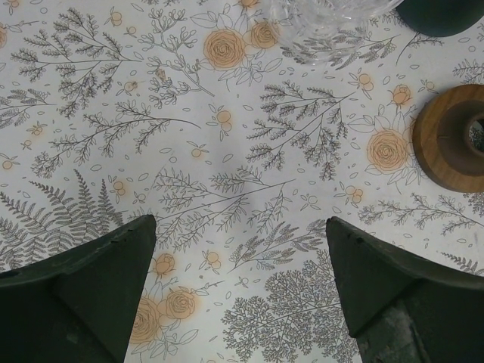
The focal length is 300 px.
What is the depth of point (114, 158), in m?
0.274
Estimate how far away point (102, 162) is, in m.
0.274
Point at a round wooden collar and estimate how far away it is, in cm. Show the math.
Position in the image: (448, 156)
Edge pixels: (448, 91), (448, 188)
Apparent span = 188 - 91 = 97 px
Physical span ~ 8.9 cm
Depth = focal length * physical span / apparent span = 300 * 8.9 / 97 = 27.5 cm
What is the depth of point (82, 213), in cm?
27.2
